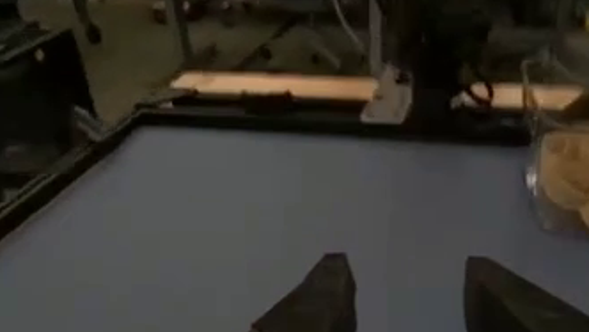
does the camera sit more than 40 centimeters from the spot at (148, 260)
Yes.
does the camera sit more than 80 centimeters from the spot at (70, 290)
No.
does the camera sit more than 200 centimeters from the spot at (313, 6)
Yes.
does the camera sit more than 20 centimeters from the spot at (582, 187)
Yes.
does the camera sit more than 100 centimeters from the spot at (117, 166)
No.
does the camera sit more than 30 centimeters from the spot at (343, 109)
Yes.
